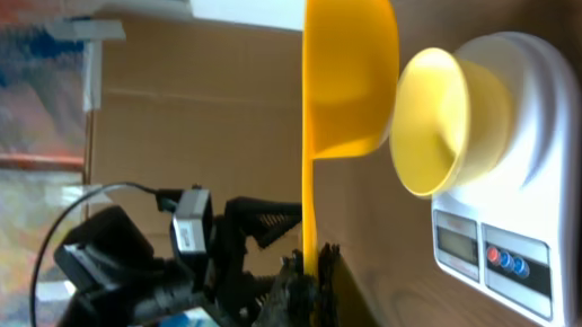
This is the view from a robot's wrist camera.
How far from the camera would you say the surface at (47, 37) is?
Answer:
About 95.6 centimeters from the camera.
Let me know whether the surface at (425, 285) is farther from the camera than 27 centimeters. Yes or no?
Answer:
Yes.
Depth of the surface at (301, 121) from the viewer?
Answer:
Estimated at 106.6 centimeters.
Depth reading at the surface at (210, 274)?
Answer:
I'd say 33.7 centimeters.
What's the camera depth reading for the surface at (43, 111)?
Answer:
Approximately 95.7 centimeters.
